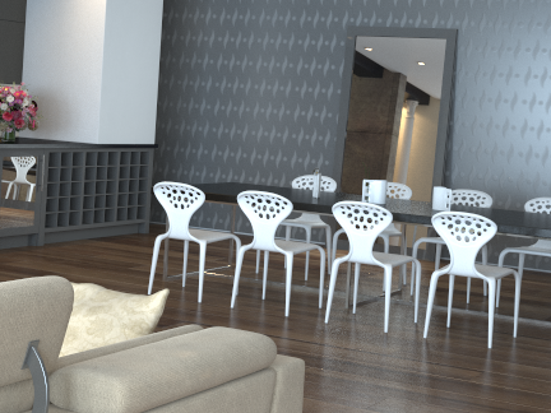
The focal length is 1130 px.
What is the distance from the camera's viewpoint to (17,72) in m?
13.2

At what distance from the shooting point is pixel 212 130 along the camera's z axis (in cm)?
1250

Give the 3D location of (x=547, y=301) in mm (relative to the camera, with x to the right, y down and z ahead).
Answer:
(2172, 757, 8976)

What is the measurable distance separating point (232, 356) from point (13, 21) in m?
10.4

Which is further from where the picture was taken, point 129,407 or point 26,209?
point 26,209

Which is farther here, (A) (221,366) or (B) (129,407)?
(A) (221,366)

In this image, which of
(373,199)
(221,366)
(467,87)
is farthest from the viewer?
(467,87)

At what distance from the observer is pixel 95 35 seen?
11.0m

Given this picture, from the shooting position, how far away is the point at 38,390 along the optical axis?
286 cm

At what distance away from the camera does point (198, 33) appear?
41.1 feet

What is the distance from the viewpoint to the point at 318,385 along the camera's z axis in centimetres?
586

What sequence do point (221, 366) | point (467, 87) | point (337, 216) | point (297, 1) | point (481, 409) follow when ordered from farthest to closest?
point (297, 1), point (467, 87), point (337, 216), point (481, 409), point (221, 366)

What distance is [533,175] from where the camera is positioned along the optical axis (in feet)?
35.2

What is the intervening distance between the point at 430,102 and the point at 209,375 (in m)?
8.20

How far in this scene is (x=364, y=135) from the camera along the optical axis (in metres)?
11.5

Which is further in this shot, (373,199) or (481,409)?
(373,199)

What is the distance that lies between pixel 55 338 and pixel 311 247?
507 centimetres

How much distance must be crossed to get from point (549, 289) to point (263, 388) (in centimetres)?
648

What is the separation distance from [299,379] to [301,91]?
8372 mm

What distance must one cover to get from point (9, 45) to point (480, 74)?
18.0 feet

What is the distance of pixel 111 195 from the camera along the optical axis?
11.4m

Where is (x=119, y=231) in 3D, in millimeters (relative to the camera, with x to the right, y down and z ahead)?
(-1580, 246, 11633)

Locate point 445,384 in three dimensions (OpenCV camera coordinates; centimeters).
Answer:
(91, 94, 603)
